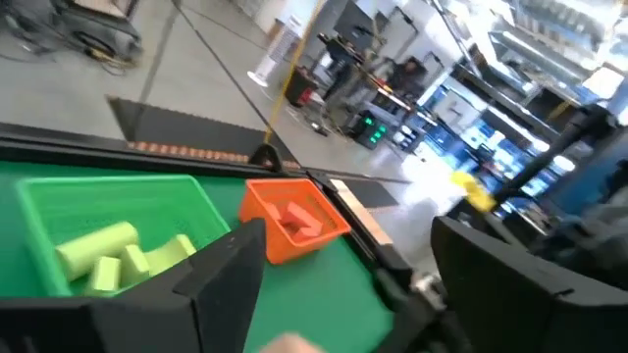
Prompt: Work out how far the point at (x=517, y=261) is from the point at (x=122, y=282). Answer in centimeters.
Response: 28.7 cm

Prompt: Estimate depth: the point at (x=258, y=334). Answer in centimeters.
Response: 32.1 cm

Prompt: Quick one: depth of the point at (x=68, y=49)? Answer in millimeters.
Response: 2073 mm

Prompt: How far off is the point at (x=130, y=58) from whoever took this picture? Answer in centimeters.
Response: 251.0 cm

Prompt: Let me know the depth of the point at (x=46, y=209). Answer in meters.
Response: 0.250 m

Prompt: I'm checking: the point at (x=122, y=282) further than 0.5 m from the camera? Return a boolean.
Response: False

